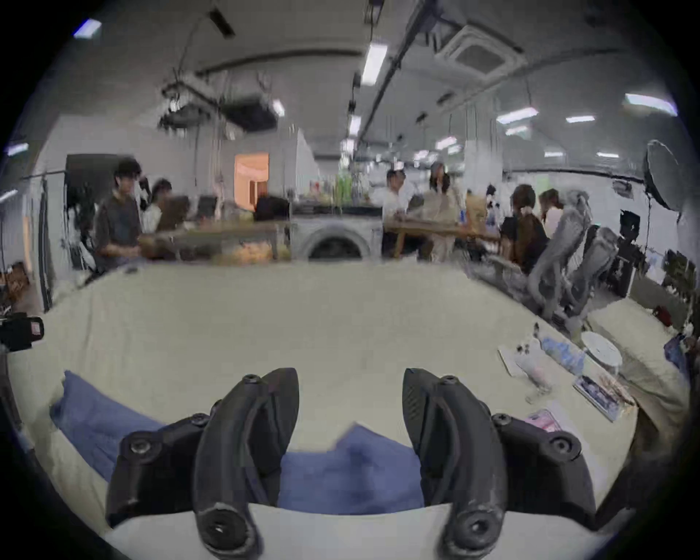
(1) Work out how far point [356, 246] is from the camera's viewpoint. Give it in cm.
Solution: 131.7
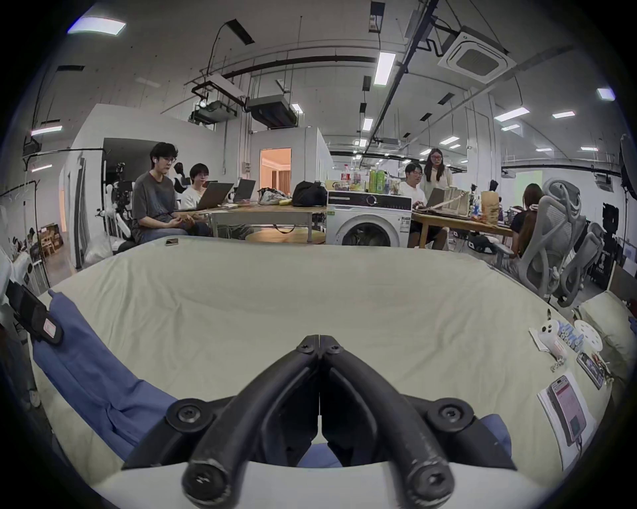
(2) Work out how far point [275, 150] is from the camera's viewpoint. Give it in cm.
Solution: 570.1
